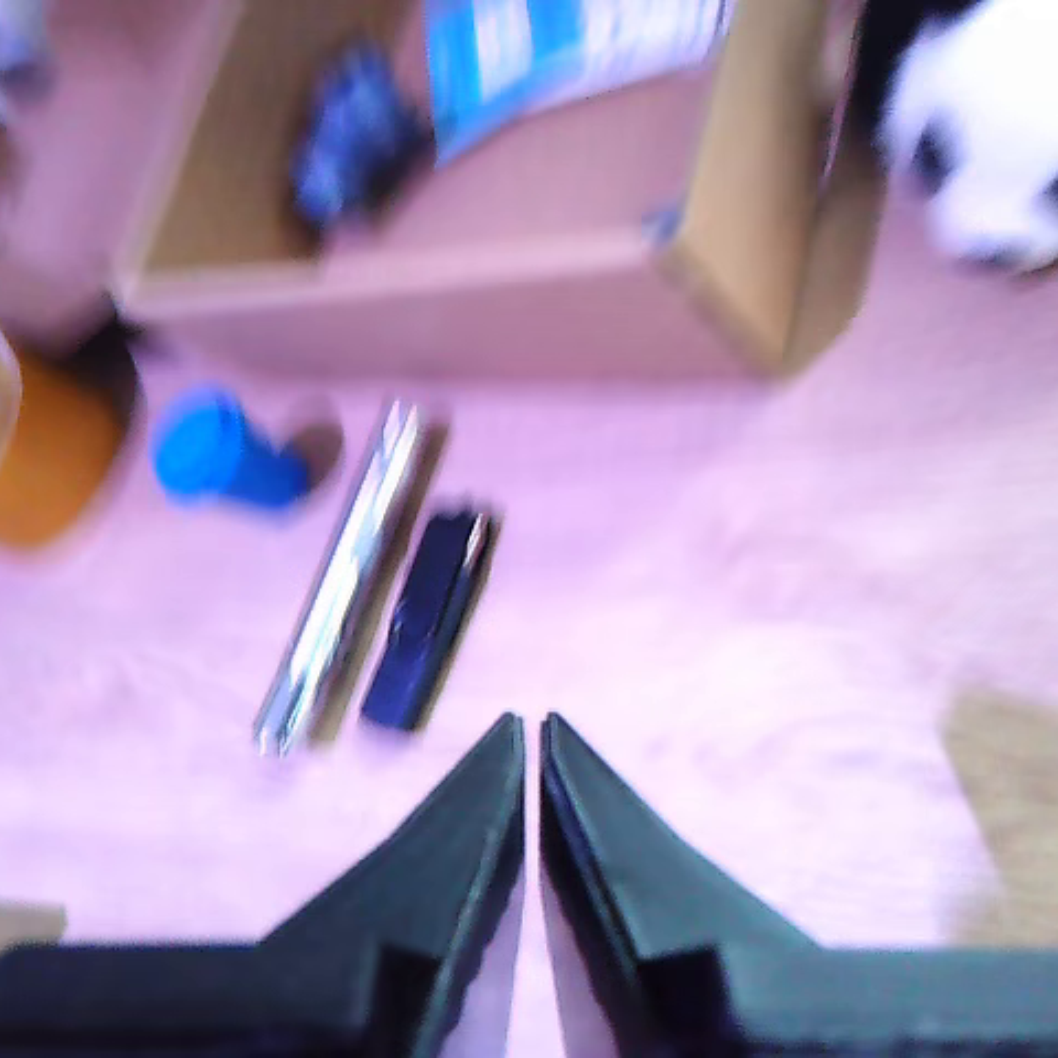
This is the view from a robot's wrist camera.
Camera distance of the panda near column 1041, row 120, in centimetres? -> 19.9 centimetres
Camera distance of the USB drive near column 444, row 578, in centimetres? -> 28.7 centimetres
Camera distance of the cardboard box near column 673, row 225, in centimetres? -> 20.3 centimetres
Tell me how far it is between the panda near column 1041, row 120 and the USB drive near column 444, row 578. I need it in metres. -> 0.180 metres
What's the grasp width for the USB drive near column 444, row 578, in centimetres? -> 2.0 centimetres
